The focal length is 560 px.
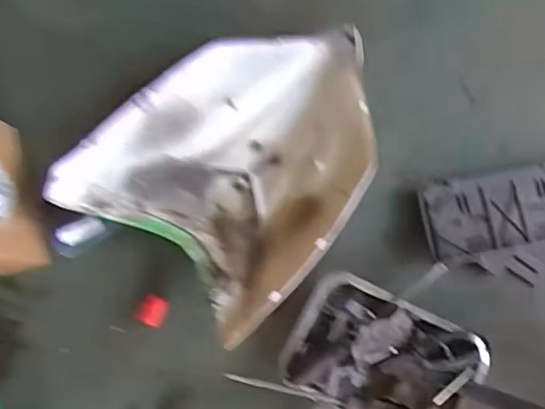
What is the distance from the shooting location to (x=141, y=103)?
0.955 m

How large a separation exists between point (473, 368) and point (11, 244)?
0.768 metres

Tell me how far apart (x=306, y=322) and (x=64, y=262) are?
417 millimetres

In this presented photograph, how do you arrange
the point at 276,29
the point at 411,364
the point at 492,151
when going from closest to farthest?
the point at 411,364, the point at 492,151, the point at 276,29

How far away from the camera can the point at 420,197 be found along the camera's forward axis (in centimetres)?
91.1

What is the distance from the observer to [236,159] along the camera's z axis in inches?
38.12

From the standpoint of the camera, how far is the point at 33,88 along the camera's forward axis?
1348mm

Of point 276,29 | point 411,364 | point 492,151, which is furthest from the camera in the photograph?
point 276,29

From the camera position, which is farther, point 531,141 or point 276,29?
point 276,29

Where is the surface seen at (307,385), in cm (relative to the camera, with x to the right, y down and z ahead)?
(5.8, 29.5, 89.1)

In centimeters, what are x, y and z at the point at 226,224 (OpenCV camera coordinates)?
(-7.1, 3.5, 94.3)

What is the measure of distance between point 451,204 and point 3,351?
31.46 inches

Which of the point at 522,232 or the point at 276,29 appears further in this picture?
the point at 276,29

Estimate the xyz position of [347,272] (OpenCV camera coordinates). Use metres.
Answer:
(0.123, 0.111, 0.898)

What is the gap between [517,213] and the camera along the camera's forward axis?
35.61 inches

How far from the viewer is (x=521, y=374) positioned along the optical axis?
0.869 metres

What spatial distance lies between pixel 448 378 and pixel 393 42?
576mm

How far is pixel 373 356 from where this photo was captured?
88.4 centimetres

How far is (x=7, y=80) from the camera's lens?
128.5cm

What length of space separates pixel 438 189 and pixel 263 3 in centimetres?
47.8

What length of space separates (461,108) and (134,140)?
1.810 ft

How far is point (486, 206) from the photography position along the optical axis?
908 millimetres

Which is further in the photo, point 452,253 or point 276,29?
point 276,29
